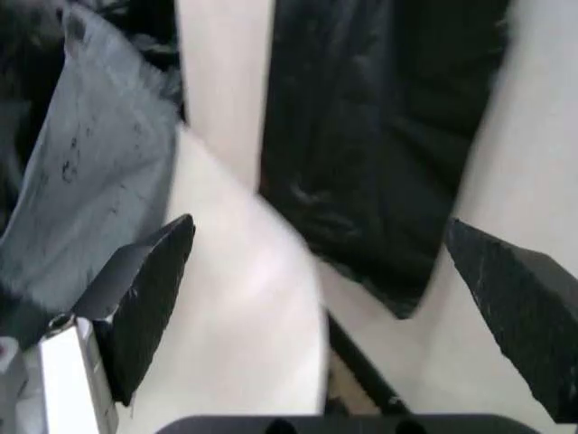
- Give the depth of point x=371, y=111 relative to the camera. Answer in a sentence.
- The depth of point x=371, y=111 is 12.5 in.
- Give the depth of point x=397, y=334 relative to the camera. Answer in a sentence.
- The depth of point x=397, y=334 is 17.3 in.
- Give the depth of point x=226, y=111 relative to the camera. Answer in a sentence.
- The depth of point x=226, y=111 is 26.8 in.
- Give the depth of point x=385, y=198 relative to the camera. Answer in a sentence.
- The depth of point x=385, y=198 is 13.0 in.
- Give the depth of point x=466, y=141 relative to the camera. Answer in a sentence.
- The depth of point x=466, y=141 is 10.3 in.
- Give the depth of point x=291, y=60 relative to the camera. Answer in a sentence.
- The depth of point x=291, y=60 is 15.2 in.
